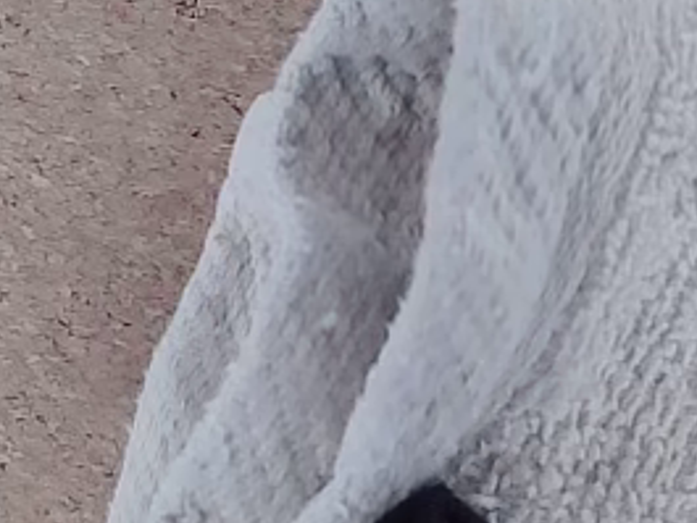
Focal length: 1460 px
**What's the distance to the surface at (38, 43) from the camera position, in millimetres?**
About 160 mm.

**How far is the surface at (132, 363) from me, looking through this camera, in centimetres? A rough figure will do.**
I'd estimate 16 cm.

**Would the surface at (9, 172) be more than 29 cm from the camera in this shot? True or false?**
False

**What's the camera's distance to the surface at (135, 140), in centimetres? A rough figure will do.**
I'd estimate 16 cm.

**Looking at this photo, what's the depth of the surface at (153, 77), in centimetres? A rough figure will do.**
Approximately 16 cm.

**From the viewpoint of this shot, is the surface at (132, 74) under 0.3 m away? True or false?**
True

